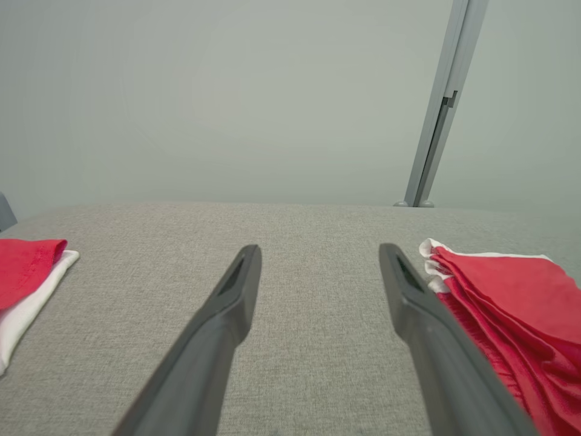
- Determine the distance from the surface at (58, 420) to the surface at (239, 112). [cm] Tell me briefly.
- Best guess: 56.4 cm.
- Let me know the depth of the surface at (96, 39). [cm] Tell me briefly.
- Somewhere near 57.3 cm.
- So how far is the surface at (76, 158) from the surface at (341, 85) (cm)? Answer in a sentence.
- It's about 57.9 cm.
- What's the front-to-back distance from the surface at (425, 294) to the surface at (239, 112), relative to the camera (cm)? Answer in a sentence.
- The surface at (239, 112) is farther by 55.5 cm.
- Give me the depth of the surface at (334, 385). [cm] Tell me briefly.
- Approximately 18.3 cm.
- i need the depth for the surface at (341, 85)
[cm] Answer in a sentence.
- It's 59.9 cm away.
